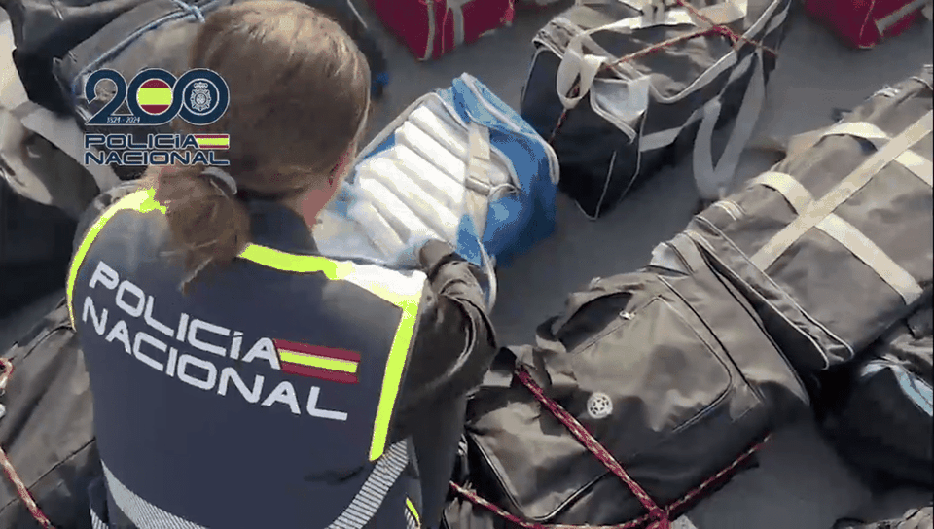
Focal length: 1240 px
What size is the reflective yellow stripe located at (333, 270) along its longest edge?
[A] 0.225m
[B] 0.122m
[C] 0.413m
C
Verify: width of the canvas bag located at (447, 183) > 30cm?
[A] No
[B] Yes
B
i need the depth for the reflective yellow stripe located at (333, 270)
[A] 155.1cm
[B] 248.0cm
A
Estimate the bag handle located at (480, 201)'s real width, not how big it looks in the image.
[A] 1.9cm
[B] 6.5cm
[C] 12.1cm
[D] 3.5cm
D
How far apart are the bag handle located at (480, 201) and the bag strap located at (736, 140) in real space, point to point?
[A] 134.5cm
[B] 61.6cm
B
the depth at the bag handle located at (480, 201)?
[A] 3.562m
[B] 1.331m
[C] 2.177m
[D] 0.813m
C
